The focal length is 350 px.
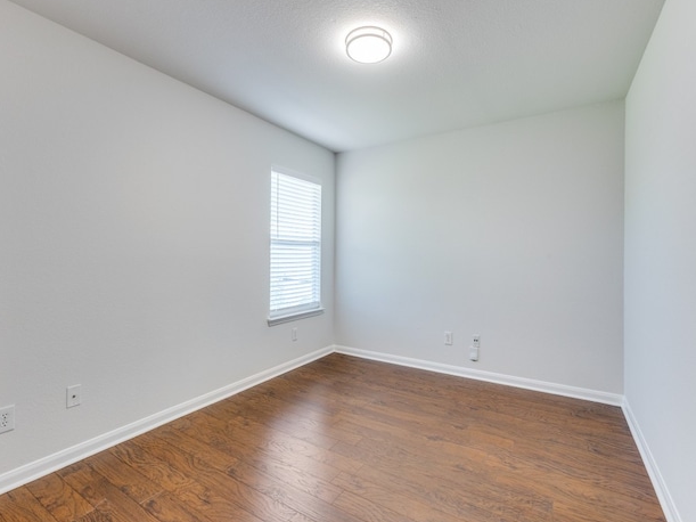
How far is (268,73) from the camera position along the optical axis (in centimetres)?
243

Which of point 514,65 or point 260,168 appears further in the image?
point 260,168

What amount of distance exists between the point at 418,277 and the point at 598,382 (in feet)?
5.84

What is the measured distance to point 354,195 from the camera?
4149mm

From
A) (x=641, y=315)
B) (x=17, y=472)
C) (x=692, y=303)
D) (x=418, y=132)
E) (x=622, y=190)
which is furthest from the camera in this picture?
(x=418, y=132)

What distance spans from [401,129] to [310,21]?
5.76 feet

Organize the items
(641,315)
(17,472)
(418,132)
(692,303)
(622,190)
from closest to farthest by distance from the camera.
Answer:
(692,303), (17,472), (641,315), (622,190), (418,132)

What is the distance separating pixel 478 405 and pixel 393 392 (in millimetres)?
712

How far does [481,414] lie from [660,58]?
2487 mm

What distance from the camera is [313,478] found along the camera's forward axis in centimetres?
190

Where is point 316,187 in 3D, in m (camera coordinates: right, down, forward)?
(-0.37, -0.85, 3.99)

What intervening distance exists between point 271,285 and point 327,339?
1.18 m

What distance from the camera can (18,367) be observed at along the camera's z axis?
1850mm

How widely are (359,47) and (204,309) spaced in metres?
2.18

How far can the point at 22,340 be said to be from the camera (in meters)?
1.86

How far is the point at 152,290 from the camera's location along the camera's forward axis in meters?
2.43

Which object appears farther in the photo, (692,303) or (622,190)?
(622,190)

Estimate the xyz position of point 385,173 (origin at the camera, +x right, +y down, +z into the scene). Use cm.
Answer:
(43, -99, 393)

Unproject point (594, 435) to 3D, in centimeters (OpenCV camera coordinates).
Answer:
(165, 117, 232)

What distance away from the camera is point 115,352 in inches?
88.2

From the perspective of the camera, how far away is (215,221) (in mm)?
2864

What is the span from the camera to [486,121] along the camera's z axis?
3.22m
